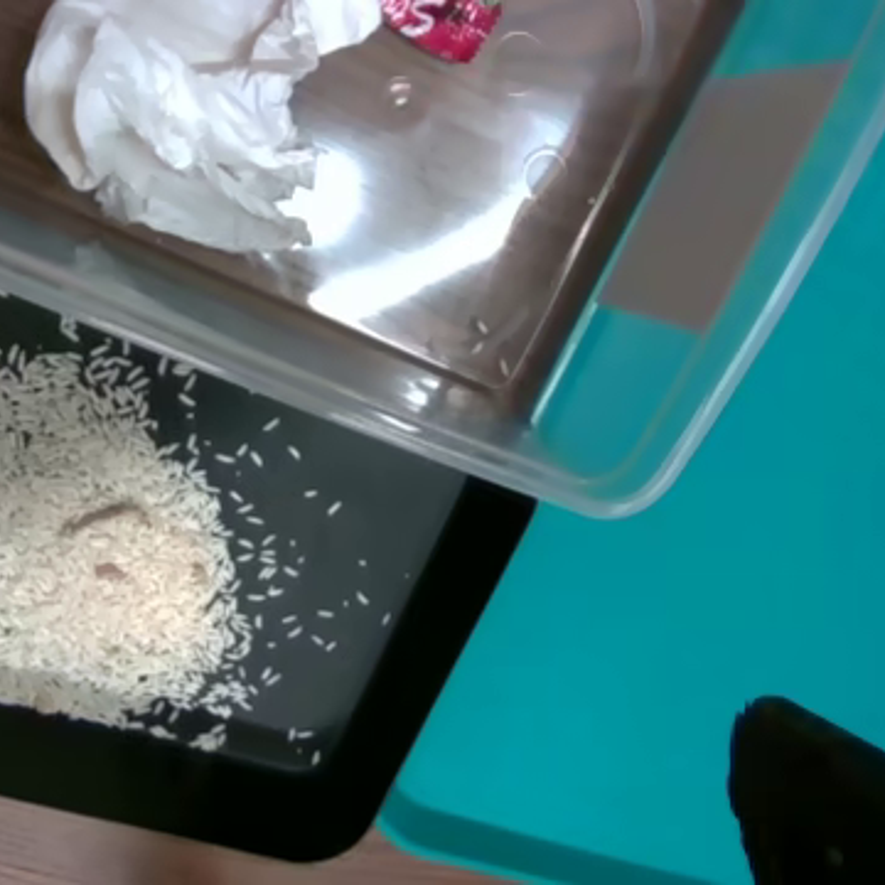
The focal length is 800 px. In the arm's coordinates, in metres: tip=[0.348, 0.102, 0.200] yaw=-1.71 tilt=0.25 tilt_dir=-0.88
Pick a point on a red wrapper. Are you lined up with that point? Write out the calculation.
Red wrapper: pixel (453, 38)
Spot straight below the gripper: (256, 387)
Error right in the image: about 0.066 m
Error up in the image: about 0.116 m
Image right, in the arm's axes = (cos(yaw), sin(yaw)) = (cos(-1.71), sin(-1.71)) = (-0.139, -0.990)
Image up, in the arm's axes = (-sin(yaw), cos(yaw)) = (0.990, -0.139)
Move = error right * image right + error up * image up = 0.066 * (-0.139, -0.990) + 0.116 * (0.990, -0.139) = (0.106, -0.081) m
New position = tip + move = (0.348, 0.102) + (0.106, -0.081) = (0.454, 0.021) m
Distance to move = sqrt(0.106^2 + (-0.081)^2) = 0.133 m
Lined up (within 0.02 m)? 0.133 >= 0.02, so no
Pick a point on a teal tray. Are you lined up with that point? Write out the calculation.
Teal tray: pixel (873, 556)
Spot straight below the gripper: (256, 387)
Error right in the image: about 0.278 m
Error up in the image: about -0.085 m
Image right, in the arm's axes = (cos(yaw), sin(yaw)) = (cos(-1.71), sin(-1.71)) = (-0.139, -0.990)
Image up, in the arm's axes = (-sin(yaw), cos(yaw)) = (0.990, -0.139)
Move = error right * image right + error up * image up = 0.278 * (-0.139, -0.990) + (-0.085) * (0.990, -0.139) = (-0.123, -0.263) m
New position = tip + move = (0.348, 0.102) + (-0.123, -0.263) = (0.225, -0.161) m
Distance to move = sqrt((-0.123)^2 + (-0.263)^2) = 0.290 m
Lined up (within 0.02 m)? 0.290 >= 0.02, so no
